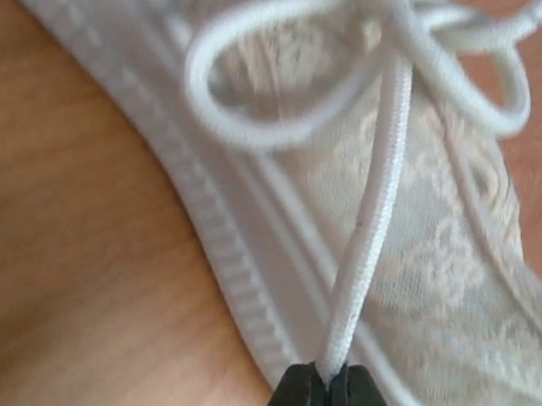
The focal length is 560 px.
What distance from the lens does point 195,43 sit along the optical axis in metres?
0.092

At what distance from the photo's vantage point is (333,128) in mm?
103

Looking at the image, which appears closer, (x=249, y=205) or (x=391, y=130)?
(x=391, y=130)

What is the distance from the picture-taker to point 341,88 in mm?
102

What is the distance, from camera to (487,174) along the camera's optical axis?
0.425ft

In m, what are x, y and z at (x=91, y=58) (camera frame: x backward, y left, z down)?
(-0.127, 0.040, -0.032)

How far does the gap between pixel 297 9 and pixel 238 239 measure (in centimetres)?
5.9

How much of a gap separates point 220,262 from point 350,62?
2.47 inches

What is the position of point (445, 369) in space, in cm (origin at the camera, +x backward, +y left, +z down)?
(-11.4, -3.7, 3.5)

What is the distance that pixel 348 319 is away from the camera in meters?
0.091

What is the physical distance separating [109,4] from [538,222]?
23.2cm

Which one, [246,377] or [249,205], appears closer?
[249,205]

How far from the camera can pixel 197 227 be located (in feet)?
0.473

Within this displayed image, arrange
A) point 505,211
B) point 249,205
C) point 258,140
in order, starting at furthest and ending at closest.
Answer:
point 505,211, point 249,205, point 258,140

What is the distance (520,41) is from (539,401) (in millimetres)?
218

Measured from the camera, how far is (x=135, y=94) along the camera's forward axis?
0.127 m

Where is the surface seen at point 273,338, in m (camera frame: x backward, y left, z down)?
(-0.141, -0.001, 0.034)

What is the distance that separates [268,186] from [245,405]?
7.0 cm

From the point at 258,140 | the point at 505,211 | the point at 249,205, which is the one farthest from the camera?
the point at 505,211

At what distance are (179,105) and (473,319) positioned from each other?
76 mm

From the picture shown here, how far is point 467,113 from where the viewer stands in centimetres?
10.5

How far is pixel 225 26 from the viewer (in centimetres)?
9.3
